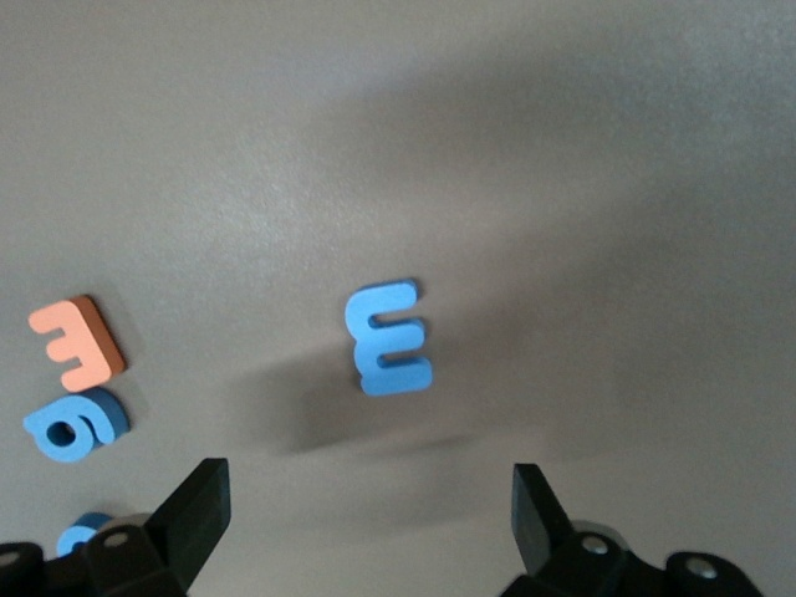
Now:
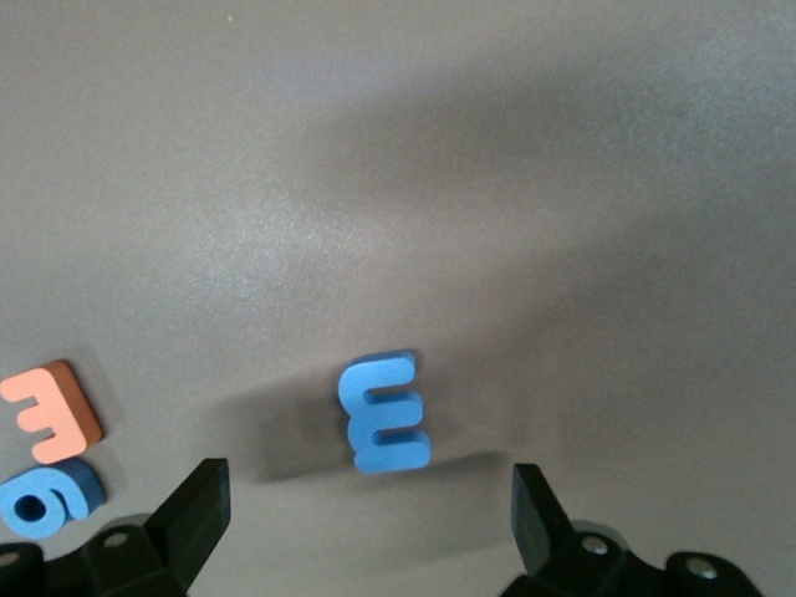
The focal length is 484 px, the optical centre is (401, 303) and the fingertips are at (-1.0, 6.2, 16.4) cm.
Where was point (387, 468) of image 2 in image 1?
[392, 390]
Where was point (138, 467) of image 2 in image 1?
[159, 397]
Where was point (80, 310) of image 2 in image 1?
[100, 249]
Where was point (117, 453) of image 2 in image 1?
[139, 383]
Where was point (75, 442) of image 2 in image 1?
[100, 371]
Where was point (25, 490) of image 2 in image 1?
[56, 417]
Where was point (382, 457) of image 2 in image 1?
[387, 379]
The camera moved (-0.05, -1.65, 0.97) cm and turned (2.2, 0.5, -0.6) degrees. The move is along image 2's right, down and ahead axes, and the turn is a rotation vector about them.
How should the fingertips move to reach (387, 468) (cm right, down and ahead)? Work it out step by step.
Same point in image 1: (392, 390)
Lens distortion: small
With the camera's turn undone = (392, 390) rotated by (-2.2, -0.5, 0.6) degrees = (387, 409)
Parallax in y = 409 - 468 = -59 px
Pixels from centre = 409 - 303 = 106 px
Depth = (focal length * move down - pixels from centre * move ahead) / parallax = (484 * (-1.65) - 106 * 0.97) / (-59) = (-798.6 - 102.82) / (-59) = -901.42 / (-59) = 15.3 cm
Right of the camera = (x - centre x) * depth / focal length = (387 - 401) * 15.3 / 484 = -0.4 cm
Down from the camera = (y - centre y) * depth / focal length = (468 - 303) * 15.3 / 484 = 5.2 cm
From the fingertips = (right, down, depth) - fingertips = (-0.4, 5.2, 15.3) - (-1.0, 6.2, 16.4) = (0.6, -1.0, -1.1) cm
Is that point where the fingertips would close? maybe
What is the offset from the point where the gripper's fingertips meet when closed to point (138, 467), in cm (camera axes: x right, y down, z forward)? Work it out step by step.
Same point in image 1: (159, 397)
Lens distortion: small
With the camera's turn undone = (159, 397) rotated by (-2.2, -0.5, 0.6) degrees = (151, 414)
Parallax in y = 414 - 467 = -53 px
Pixels from centre = 414 - 303 = 111 px
Depth = (focal length * move down - pixels from centre * move ahead) / parallax = (484 * (-1.65) - 111 * 0.97) / (-53) = (-798.6 - 107.67) / (-53) = -906.27 / (-53) = 17.1 cm
Right of the camera = (x - centre x) * depth / focal length = (138 - 401) * 17.1 / 484 = -9.3 cm
Down from the camera = (y - centre y) * depth / focal length = (467 - 303) * 17.1 / 484 = 5.8 cm
From the fingertips = (right, down, depth) - fingertips = (-9.3, 5.8, 17.1) - (-1.0, 6.2, 16.4) = (-8.3, -0.4, 0.7) cm
Is that point where the fingertips would close? no
